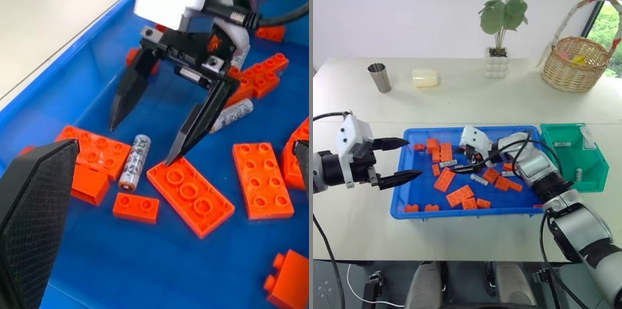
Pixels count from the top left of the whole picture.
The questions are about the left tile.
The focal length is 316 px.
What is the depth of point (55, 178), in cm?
8.1
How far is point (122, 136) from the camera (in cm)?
26.0
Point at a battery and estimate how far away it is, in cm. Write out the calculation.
Location: (135, 163)
Endpoints: (125, 190), (146, 134)
Size in the image = sqrt((146 - 125)**2 + (190 - 134)**2) = 60 px
Real size ~ 4.6 cm
Distance = focal length * real size / size in the image = 316 * 4.6 / 60 = 24.2 cm
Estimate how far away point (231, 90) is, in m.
0.223
